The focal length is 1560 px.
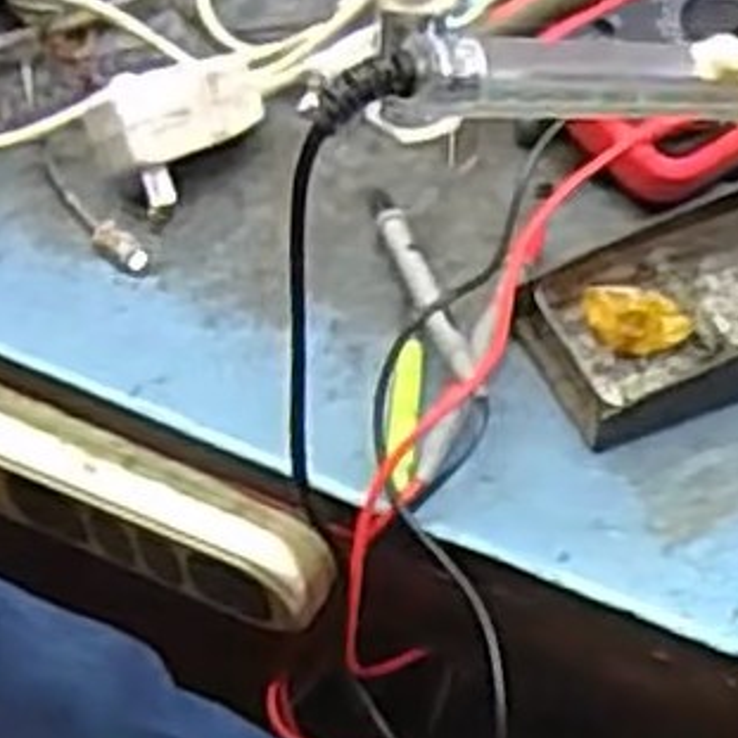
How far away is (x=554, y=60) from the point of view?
0.444 metres

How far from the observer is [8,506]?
24.93 inches

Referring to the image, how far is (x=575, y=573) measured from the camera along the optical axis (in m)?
0.525

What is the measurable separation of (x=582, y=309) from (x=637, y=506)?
83 mm

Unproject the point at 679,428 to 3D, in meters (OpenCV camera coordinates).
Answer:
(0.110, 0.021, 0.561)

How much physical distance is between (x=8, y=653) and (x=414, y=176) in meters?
0.283

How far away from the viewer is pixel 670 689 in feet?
1.838

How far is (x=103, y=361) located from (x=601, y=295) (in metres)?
0.188

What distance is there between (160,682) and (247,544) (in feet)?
0.305

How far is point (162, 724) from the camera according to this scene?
475 mm

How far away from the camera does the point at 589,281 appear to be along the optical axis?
59.1 cm

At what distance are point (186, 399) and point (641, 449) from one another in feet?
0.548

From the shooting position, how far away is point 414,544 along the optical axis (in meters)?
0.541

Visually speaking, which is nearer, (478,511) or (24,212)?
(478,511)

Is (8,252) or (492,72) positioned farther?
(8,252)

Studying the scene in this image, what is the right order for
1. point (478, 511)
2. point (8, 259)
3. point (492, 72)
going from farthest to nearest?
point (8, 259) → point (478, 511) → point (492, 72)

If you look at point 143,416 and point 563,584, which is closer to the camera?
point 563,584

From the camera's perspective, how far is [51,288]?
62.2cm

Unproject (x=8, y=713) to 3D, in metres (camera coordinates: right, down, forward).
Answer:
(-0.106, 0.101, 0.450)

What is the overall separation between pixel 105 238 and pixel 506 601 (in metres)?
0.220

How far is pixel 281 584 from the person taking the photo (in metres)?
0.572

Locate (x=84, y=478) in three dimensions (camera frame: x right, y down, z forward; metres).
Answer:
(-0.109, 0.042, 0.593)

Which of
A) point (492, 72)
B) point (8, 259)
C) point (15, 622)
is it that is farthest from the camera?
point (8, 259)
